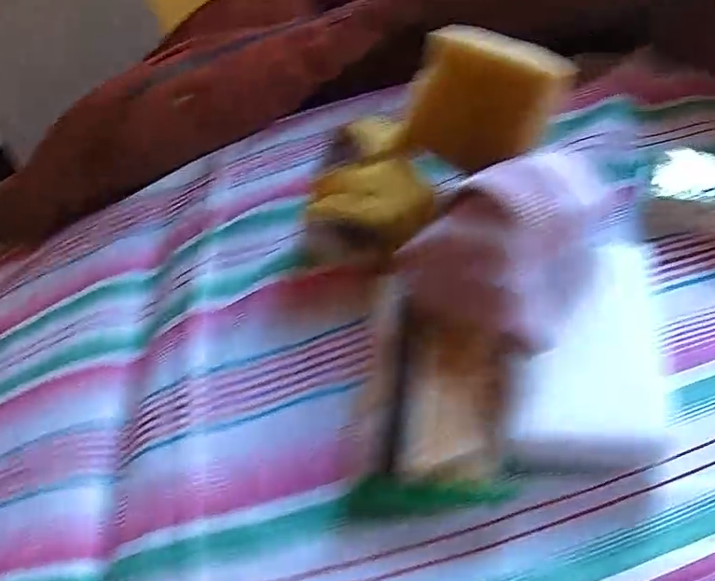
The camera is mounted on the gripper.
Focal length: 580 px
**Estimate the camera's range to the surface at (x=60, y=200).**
37.0 centimeters.

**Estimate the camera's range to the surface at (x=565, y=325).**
19.5 centimeters.

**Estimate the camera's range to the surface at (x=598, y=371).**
17.9 centimeters.

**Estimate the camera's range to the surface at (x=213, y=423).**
22.7 centimeters.

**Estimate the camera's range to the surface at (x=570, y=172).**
20.1 centimeters.

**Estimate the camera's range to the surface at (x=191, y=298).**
28.4 centimeters.

